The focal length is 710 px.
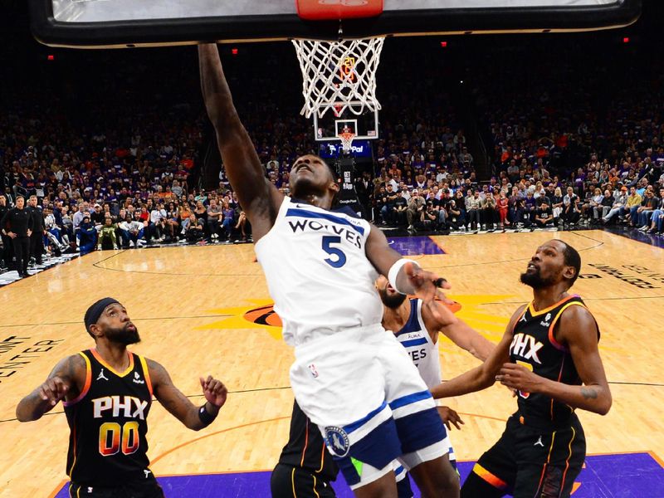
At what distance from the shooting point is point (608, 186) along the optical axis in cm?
2053

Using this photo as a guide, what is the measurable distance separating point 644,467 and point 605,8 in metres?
3.04

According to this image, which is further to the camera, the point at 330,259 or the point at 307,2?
the point at 307,2

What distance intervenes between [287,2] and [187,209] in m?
17.7

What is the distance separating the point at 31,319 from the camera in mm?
10352

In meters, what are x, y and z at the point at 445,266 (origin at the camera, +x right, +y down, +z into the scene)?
(2.17, 0.34, 13.69)

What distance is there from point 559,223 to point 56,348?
50.6ft

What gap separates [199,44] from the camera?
3174 millimetres

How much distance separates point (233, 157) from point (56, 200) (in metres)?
19.9

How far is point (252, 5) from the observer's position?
3242 mm

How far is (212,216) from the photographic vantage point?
65.9ft

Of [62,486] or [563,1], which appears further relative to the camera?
[62,486]

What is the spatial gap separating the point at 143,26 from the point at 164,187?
21.4 metres

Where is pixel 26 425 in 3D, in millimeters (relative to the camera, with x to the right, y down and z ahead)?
(-2611, 1510, 6113)

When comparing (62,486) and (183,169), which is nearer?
(62,486)

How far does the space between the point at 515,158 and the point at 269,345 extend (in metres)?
18.0

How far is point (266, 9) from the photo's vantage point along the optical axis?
10.6 feet

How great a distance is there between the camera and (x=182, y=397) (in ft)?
12.3

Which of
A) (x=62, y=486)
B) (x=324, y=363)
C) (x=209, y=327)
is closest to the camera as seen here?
(x=324, y=363)

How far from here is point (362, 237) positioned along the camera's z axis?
287 cm

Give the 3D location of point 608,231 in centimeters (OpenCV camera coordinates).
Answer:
(709, -44, 1830)

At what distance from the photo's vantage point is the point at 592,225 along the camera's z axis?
20.0 metres

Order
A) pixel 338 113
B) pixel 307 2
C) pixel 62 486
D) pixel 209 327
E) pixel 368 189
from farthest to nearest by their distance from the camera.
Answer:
pixel 368 189, pixel 338 113, pixel 209 327, pixel 62 486, pixel 307 2
